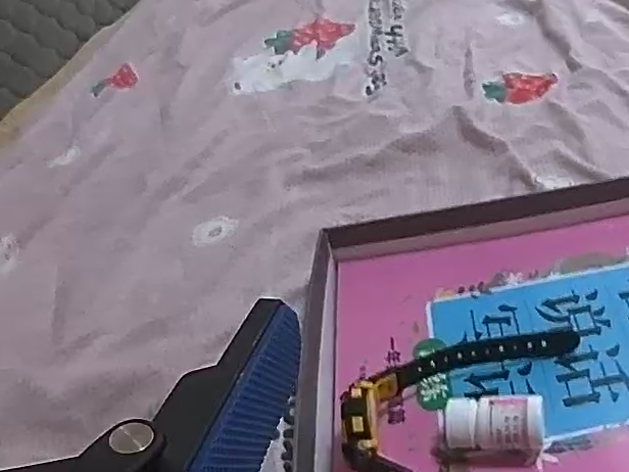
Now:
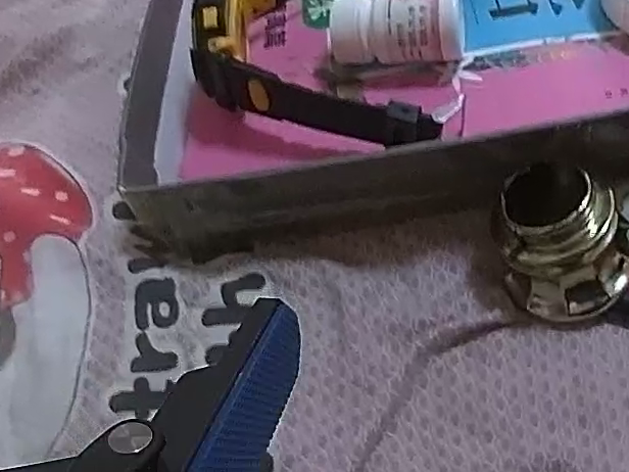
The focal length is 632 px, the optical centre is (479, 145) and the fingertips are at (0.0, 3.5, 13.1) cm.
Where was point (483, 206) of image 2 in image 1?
out of view
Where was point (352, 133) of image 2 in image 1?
out of view
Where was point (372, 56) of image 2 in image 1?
[476, 445]
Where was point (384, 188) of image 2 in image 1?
out of view
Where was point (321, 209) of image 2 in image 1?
out of view
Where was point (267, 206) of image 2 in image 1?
out of view
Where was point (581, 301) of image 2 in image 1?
out of view
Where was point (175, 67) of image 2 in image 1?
[319, 438]
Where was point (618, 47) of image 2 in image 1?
out of view
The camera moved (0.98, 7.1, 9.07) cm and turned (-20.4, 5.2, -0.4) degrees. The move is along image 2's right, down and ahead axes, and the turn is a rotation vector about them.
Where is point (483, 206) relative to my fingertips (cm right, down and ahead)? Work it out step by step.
In image 1: out of view, so can't triangulate
Estimated depth: about 20.6 cm
Right of the camera = (x - centre x) * depth / focal length = (483 - 479) * 20.6 / 632 = 0.1 cm
Down from the camera = (y - centre y) * depth / focal length = (206 - 145) * 20.6 / 632 = 2.0 cm
From the fingertips = (right, down, depth) - fingertips = (0.1, 2.0, 20.6) - (0.0, 3.5, 13.1) = (0.1, -1.5, 7.5) cm
If I closed now, would that point be between the fingertips? no
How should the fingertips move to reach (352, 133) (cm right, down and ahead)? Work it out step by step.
In image 1: out of view, so can't triangulate
Estimated depth: about 20.5 cm
Right of the camera = (x - centre x) * depth / focal length = (352 - 479) * 20.5 / 632 = -4.1 cm
Down from the camera = (y - centre y) * depth / focal length = (133 - 145) * 20.5 / 632 = -0.4 cm
From the fingertips = (right, down, depth) - fingertips = (-4.1, -0.4, 20.5) - (0.0, 3.5, 13.1) = (-4.1, -3.9, 7.4) cm
If I closed now, would that point be between the fingertips? no
